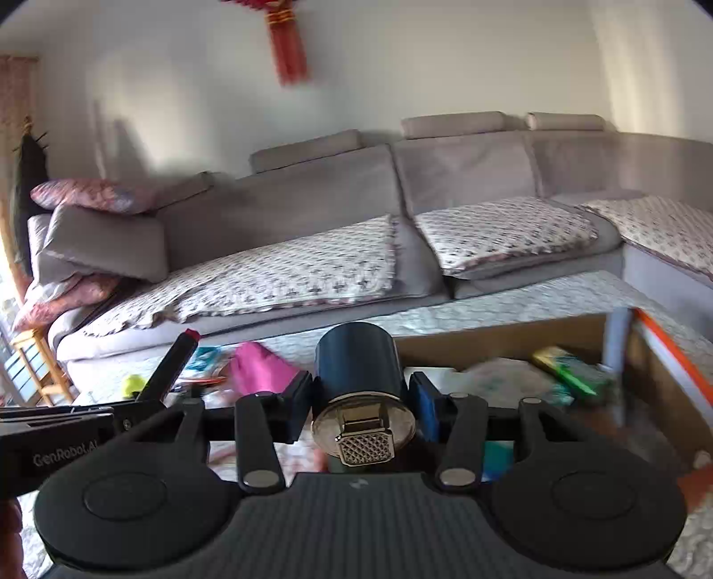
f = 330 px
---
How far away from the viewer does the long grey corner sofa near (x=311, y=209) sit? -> 4.8ft
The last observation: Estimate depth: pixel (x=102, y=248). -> 3.5ft
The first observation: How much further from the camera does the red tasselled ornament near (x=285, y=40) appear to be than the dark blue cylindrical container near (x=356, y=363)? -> 3.4ft
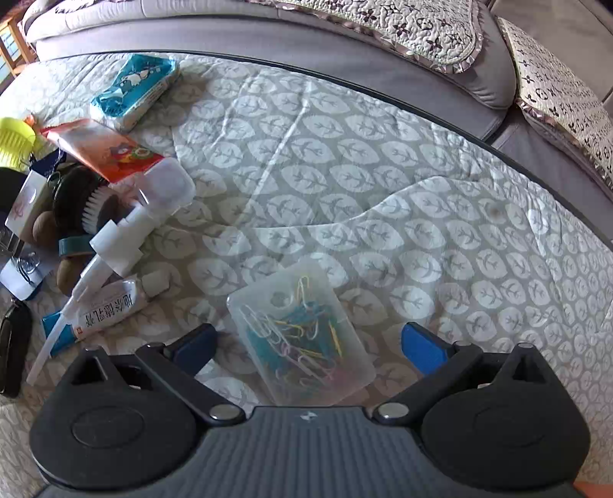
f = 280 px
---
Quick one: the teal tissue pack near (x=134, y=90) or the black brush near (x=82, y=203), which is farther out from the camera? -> the teal tissue pack
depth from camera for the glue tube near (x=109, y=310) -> 0.4ft
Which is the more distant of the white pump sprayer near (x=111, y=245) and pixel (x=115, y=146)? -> pixel (x=115, y=146)
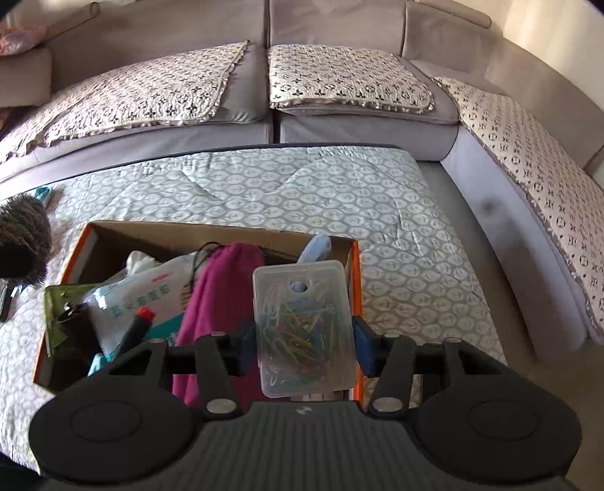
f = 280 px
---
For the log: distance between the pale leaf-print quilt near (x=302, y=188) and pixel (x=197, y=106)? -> 1.7ft
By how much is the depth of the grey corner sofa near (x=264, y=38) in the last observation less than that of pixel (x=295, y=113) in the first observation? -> 1.1ft
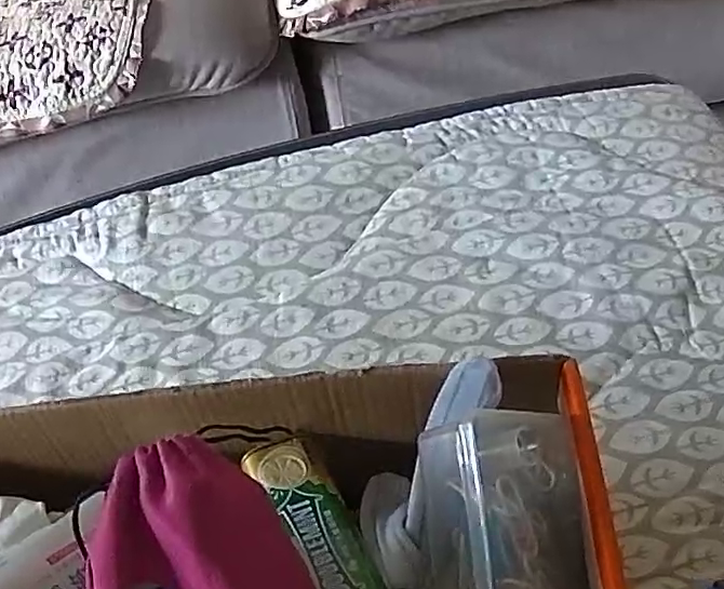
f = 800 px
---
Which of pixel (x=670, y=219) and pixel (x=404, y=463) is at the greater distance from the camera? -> pixel (x=670, y=219)
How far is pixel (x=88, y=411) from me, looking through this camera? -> 0.9ft
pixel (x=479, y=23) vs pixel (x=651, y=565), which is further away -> pixel (x=479, y=23)
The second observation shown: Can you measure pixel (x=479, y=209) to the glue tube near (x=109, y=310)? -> 0.8ft
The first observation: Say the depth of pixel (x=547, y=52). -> 4.0ft
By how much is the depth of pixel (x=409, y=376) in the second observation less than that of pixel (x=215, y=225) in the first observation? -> 4.4ft
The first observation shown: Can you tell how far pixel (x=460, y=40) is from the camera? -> 4.0ft
